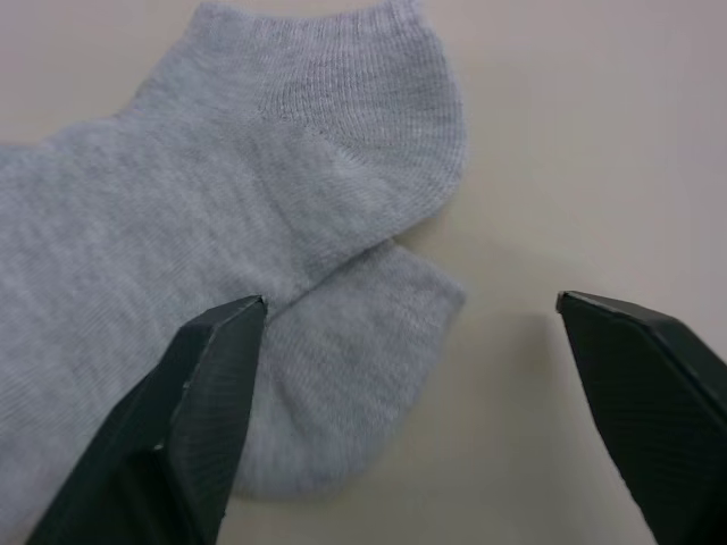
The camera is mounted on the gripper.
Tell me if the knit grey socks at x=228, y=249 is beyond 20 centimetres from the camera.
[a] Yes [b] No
b
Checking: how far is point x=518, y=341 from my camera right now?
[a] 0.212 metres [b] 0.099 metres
b
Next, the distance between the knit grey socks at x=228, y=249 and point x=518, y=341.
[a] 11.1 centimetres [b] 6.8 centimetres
b
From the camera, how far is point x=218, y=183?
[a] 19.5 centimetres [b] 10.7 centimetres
b
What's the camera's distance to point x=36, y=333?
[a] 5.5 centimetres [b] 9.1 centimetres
b
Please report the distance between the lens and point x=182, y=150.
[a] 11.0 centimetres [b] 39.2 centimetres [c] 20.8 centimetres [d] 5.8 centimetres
a
